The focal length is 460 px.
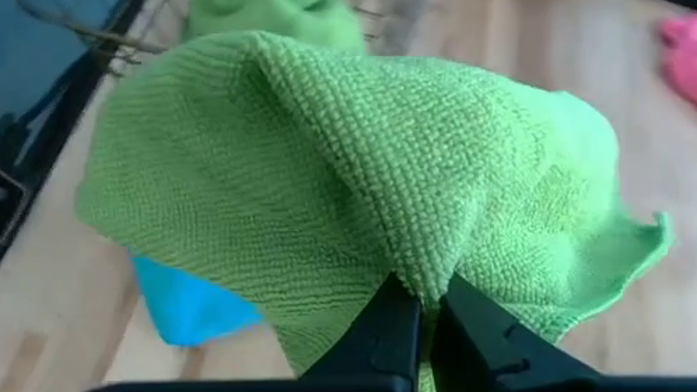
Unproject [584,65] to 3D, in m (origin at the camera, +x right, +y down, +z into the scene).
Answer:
(0.246, -0.136, 0.456)

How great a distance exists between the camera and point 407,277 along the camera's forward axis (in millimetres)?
91

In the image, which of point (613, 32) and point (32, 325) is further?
point (613, 32)

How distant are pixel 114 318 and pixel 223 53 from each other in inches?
10.56

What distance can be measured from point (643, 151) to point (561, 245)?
0.371 m

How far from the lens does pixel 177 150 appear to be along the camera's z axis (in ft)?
0.423

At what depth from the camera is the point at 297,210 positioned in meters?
0.116

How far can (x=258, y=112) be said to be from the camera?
4.54 inches

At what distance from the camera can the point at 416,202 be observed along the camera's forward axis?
0.313 ft

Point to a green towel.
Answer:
(350,165)

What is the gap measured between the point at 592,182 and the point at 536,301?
45 millimetres

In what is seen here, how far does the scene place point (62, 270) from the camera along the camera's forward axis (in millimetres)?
328

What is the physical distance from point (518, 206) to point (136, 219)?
4.25 inches

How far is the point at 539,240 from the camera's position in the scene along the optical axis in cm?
12.5

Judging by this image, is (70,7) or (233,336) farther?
(70,7)

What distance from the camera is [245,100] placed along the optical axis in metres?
0.115

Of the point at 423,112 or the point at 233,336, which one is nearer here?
the point at 423,112

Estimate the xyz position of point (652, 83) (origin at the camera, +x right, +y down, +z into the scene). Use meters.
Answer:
(0.322, -0.120, 0.457)
